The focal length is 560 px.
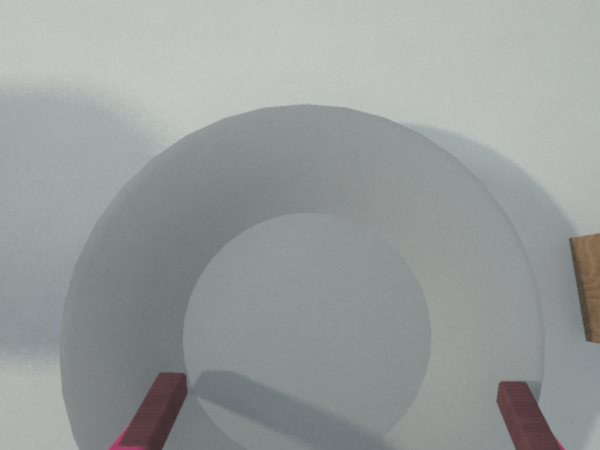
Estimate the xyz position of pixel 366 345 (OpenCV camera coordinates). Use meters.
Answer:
(0.023, 0.041, 0.185)

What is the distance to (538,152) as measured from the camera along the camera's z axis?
0.644 ft

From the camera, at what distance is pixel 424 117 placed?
197mm

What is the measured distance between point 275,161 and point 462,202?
0.062 meters

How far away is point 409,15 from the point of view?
7.92 inches

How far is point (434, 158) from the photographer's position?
0.578 feet

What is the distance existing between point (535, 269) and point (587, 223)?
26 millimetres

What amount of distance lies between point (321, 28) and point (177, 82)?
2.15 inches

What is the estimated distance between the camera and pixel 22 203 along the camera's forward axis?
0.634 ft

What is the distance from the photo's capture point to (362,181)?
184mm

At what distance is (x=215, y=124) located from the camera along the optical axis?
0.176 m

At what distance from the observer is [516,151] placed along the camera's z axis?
196mm

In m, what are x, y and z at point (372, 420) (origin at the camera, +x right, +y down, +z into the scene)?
(0.024, 0.065, 0.182)

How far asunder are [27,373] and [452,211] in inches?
5.85

